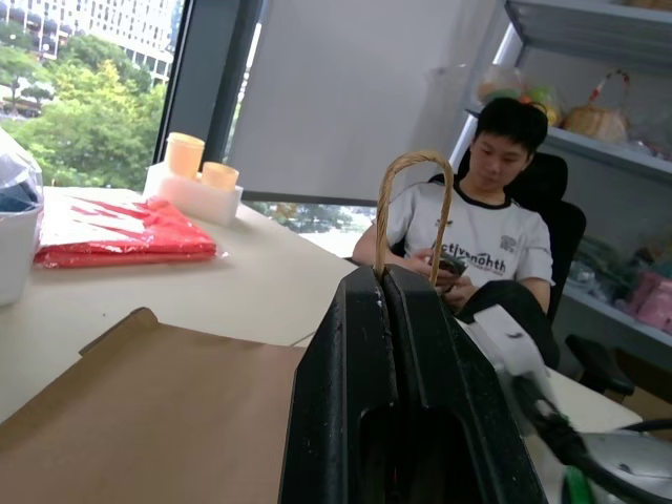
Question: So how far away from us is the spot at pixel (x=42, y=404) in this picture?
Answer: Maybe 25 cm.

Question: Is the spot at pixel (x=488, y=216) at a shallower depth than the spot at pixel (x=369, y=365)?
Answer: No

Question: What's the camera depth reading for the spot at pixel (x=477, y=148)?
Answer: The spot at pixel (x=477, y=148) sits about 96 cm away.

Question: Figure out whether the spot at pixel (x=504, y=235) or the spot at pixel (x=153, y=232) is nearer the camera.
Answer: the spot at pixel (x=153, y=232)

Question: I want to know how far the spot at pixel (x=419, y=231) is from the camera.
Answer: 102 cm or so.

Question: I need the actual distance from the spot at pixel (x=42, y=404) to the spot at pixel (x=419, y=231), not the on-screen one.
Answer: approx 87 cm

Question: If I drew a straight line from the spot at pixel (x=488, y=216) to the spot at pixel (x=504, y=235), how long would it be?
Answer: The distance is about 6 cm.

